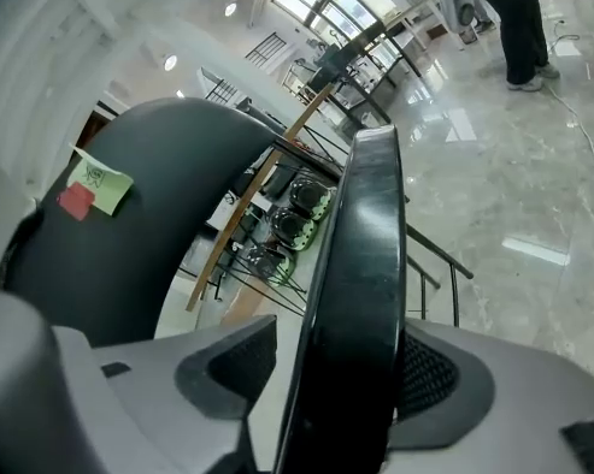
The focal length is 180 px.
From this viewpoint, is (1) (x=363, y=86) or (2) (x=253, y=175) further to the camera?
(1) (x=363, y=86)

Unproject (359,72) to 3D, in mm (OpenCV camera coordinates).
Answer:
(595, -1745, 1435)

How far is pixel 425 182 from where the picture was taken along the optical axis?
864 millimetres

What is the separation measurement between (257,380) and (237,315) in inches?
86.56

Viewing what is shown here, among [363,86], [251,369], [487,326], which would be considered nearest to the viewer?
[251,369]

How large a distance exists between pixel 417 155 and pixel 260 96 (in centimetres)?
144.8

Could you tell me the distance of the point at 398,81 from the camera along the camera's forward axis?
5.966 feet

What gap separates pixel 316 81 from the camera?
1540 millimetres

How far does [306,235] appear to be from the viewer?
1600mm

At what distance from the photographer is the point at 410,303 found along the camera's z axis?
2.194ft

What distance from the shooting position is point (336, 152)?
1.748m

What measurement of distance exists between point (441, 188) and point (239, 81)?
185.7 centimetres

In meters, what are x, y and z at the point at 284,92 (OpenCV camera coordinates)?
(-0.158, -1.357, 1.449)

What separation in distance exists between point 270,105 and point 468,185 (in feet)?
5.595

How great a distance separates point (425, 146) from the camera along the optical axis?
3.203 ft

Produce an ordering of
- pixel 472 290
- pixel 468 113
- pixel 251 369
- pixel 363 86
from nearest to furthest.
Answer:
pixel 251 369
pixel 472 290
pixel 468 113
pixel 363 86

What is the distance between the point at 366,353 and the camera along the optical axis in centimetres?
7.9

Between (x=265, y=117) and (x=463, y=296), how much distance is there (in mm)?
2336

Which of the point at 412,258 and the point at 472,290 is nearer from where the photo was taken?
the point at 472,290

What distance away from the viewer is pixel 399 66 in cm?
174.4

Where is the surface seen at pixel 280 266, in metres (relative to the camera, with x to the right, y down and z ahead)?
(-0.155, 0.267, 1.657)

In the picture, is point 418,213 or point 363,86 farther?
point 363,86

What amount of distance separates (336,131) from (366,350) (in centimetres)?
219.1
